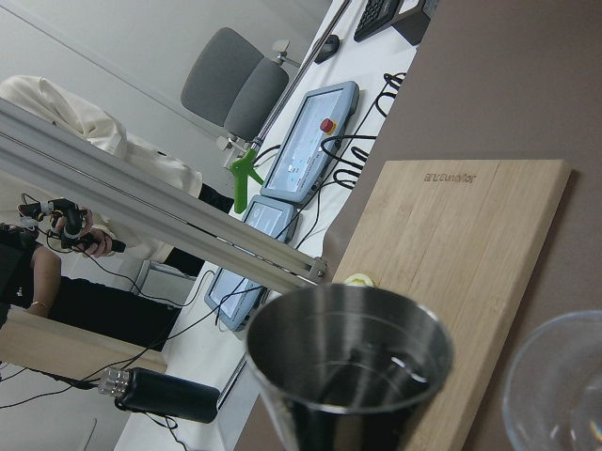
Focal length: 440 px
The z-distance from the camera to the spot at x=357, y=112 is 94.2cm.
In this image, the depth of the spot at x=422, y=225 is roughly 48.4cm.
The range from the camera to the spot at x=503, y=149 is 46.1cm.
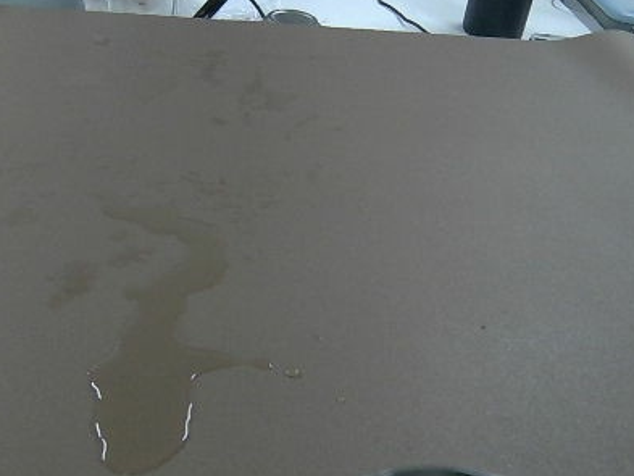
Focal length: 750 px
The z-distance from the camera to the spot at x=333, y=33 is 54.4cm.
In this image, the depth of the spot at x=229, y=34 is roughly 52.0cm.
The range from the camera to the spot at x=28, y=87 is 42.3cm.
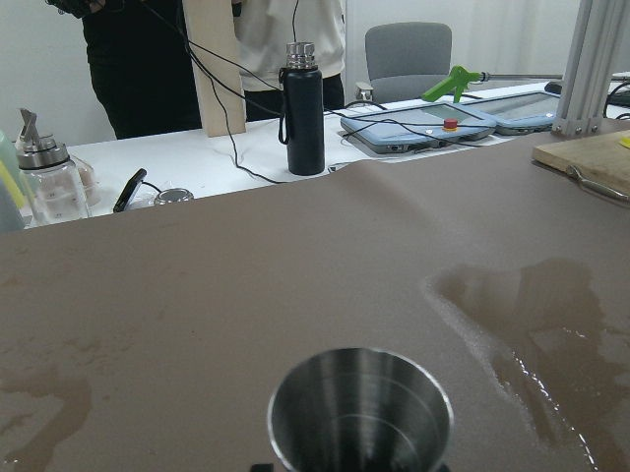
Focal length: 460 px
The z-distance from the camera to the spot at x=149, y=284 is 37.6cm.
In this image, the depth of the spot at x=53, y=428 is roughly 25.5cm.
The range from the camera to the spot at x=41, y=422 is 25.9cm.
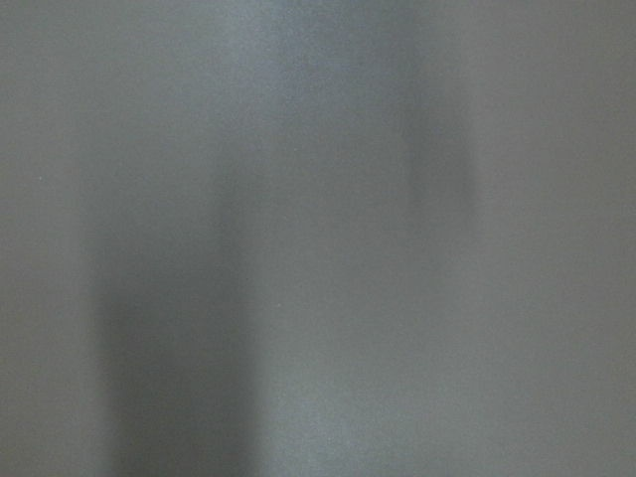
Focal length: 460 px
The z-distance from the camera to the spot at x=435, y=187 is 29.1cm.
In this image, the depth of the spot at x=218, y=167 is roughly 29.3cm.
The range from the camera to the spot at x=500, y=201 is 29.0cm.
